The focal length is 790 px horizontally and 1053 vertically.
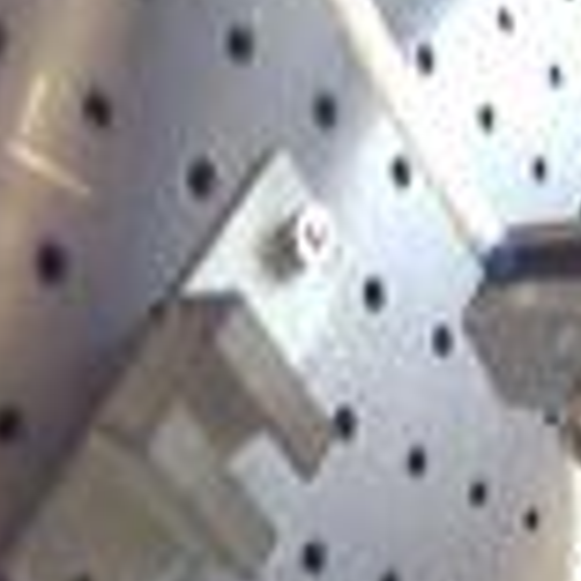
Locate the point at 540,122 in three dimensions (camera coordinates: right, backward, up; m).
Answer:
(0.074, -0.223, 0.038)

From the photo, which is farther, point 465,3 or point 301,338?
point 465,3

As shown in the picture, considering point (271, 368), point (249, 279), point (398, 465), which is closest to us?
point (271, 368)

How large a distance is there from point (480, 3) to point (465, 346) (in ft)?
0.236

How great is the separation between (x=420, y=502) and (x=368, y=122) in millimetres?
73

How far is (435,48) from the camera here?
0.199m

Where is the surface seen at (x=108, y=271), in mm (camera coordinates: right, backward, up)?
(-36, -151, 3)

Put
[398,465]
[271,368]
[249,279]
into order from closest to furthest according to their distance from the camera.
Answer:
[271,368]
[249,279]
[398,465]

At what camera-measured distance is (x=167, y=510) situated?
143mm

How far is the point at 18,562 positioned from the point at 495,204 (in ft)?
0.465

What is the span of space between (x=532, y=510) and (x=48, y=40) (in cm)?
16.7

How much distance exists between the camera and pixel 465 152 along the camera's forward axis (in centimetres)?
20.4

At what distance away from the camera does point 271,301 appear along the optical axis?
168 mm

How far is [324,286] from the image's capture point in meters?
0.175

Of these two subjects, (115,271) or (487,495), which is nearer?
(115,271)

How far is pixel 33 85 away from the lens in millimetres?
142

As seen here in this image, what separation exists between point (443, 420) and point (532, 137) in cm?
7.0

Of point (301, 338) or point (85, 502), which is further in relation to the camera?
point (301, 338)

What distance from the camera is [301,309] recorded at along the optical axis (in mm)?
172

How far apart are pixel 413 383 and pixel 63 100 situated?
0.326 ft

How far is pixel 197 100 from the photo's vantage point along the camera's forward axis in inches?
6.36

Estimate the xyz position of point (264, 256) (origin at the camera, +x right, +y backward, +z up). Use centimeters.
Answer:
(-0.6, -16.7, 0.5)

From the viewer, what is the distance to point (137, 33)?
0.154 metres
